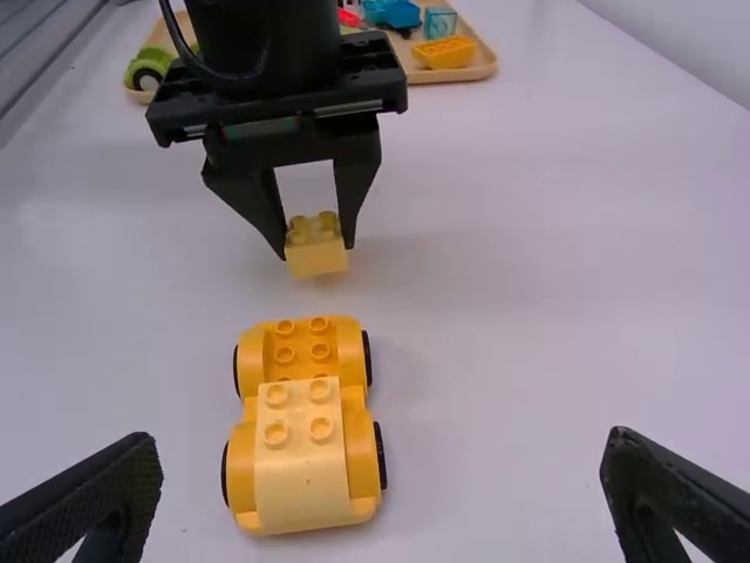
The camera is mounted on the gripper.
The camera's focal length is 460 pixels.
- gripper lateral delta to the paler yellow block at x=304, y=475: left 3 cm
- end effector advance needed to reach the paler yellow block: 4 cm
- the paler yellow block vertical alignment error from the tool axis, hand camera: down 6 cm
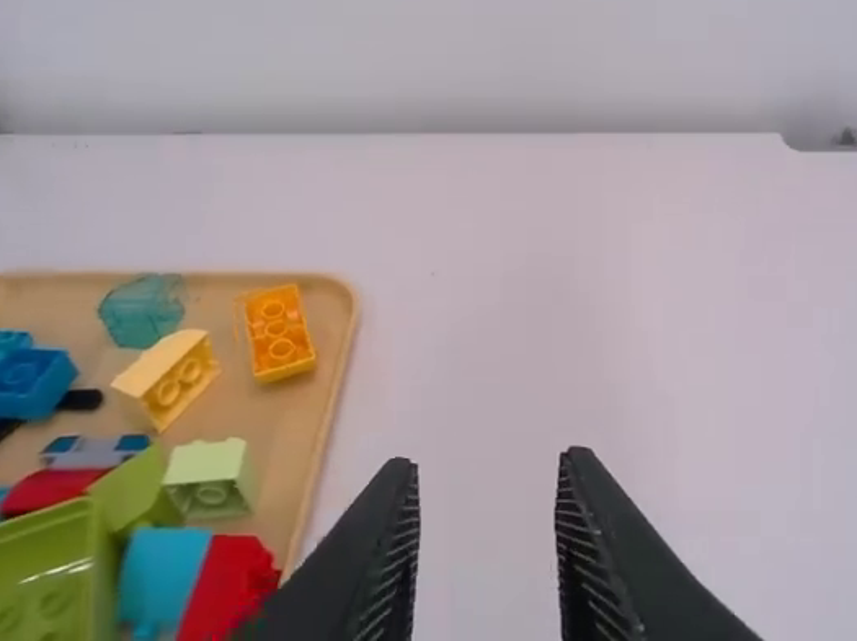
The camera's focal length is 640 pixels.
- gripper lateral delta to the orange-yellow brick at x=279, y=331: left 11 cm
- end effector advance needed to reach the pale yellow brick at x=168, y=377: 19 cm
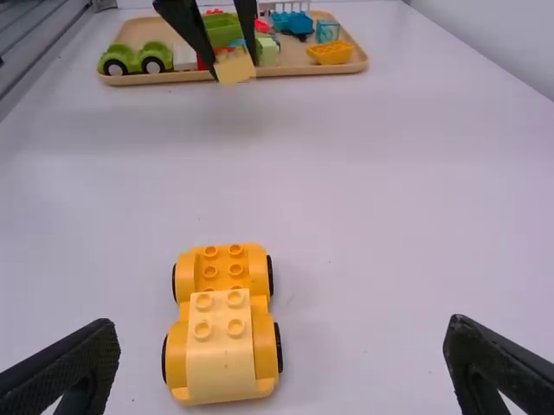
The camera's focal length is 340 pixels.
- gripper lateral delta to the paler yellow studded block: left 3 cm
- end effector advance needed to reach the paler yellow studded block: 5 cm
